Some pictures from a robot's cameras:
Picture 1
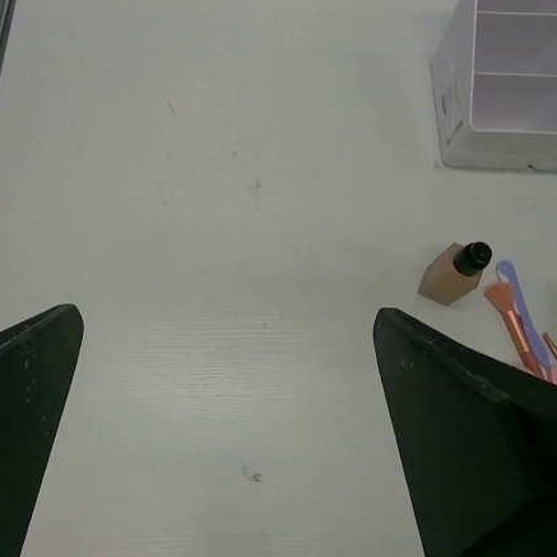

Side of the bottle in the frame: right.
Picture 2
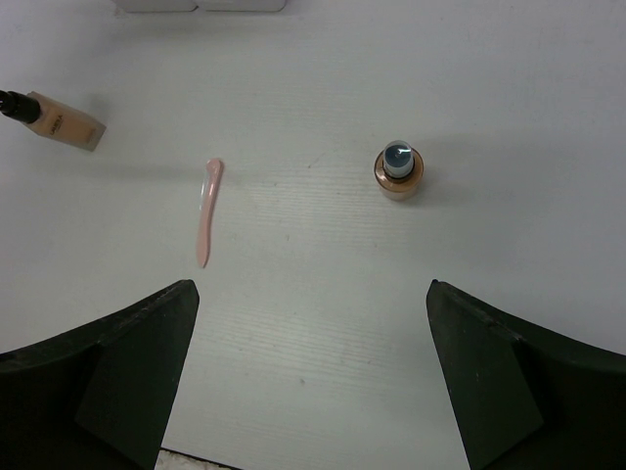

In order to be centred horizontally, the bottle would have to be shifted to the right.
